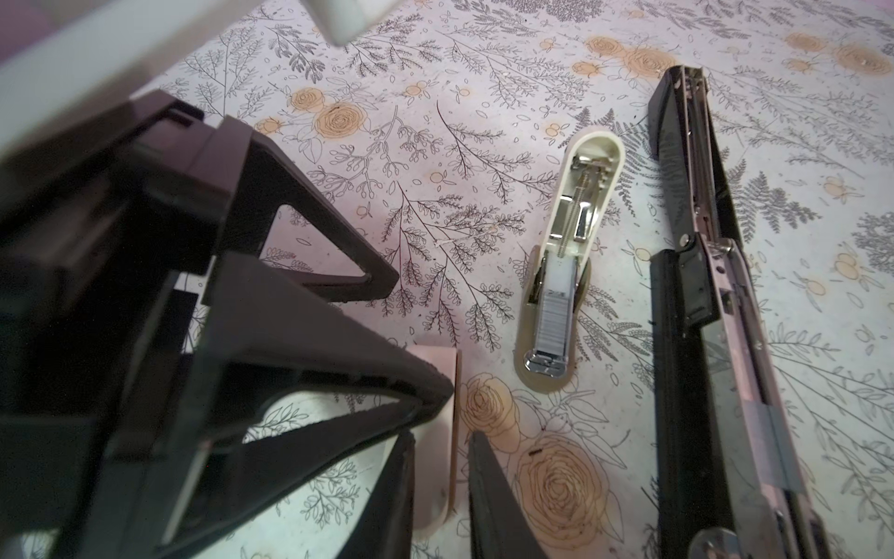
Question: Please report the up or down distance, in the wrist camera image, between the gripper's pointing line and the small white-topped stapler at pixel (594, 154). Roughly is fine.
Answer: Looks like 7 centimetres up.

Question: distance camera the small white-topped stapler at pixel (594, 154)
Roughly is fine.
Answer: 13 centimetres or so.

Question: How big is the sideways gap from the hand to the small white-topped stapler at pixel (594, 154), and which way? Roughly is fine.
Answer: Estimate: 7 centimetres to the right.

